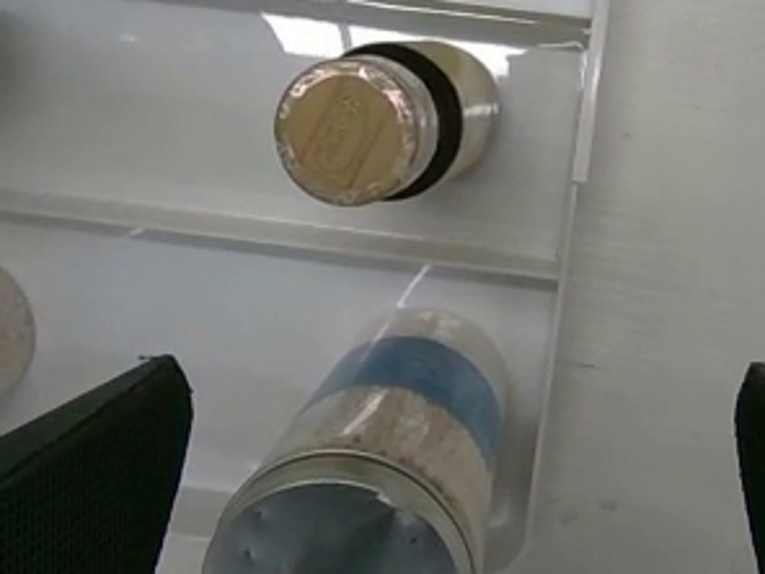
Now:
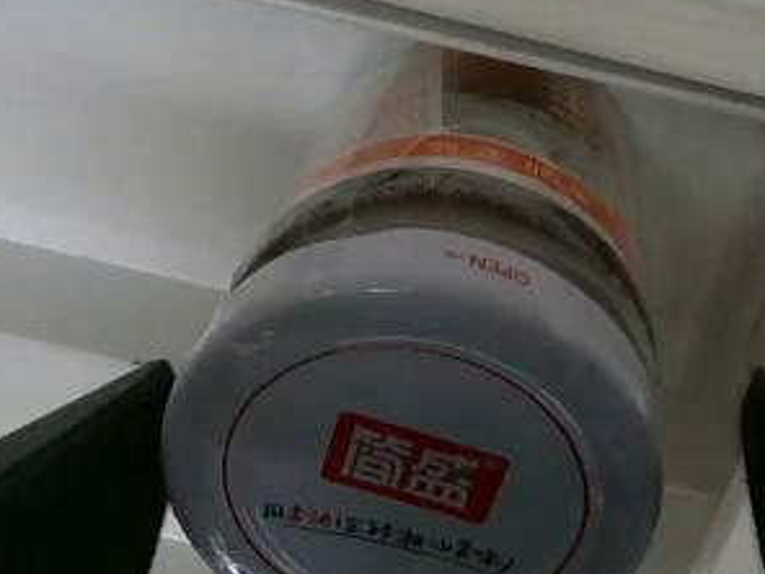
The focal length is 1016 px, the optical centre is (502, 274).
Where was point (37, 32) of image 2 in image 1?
out of view
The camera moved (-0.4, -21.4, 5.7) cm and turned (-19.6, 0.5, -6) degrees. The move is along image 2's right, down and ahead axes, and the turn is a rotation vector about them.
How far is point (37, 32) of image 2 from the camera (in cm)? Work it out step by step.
In image 1: out of view, so can't triangulate
Depth by eye ≈ 19.6 cm
